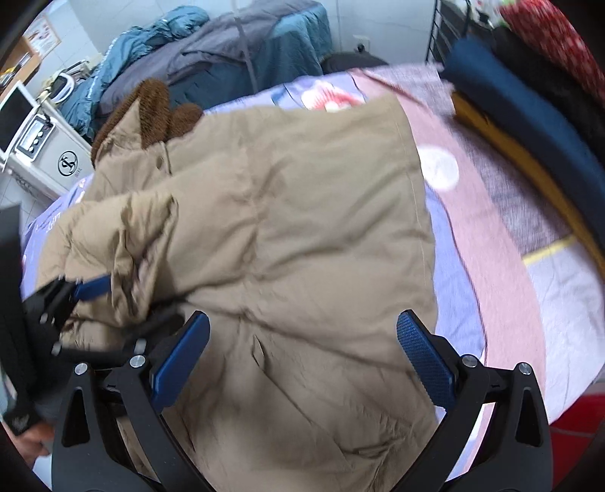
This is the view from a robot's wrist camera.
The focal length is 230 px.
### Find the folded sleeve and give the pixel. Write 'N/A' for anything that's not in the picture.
column 125, row 242

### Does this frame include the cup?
no

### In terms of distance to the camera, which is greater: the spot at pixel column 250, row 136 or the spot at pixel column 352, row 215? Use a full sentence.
Seen from the camera, of the spot at pixel column 250, row 136 and the spot at pixel column 352, row 215 the further one is the spot at pixel column 250, row 136.

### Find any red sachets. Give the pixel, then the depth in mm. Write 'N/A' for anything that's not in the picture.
N/A

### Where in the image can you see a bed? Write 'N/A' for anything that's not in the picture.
column 454, row 273

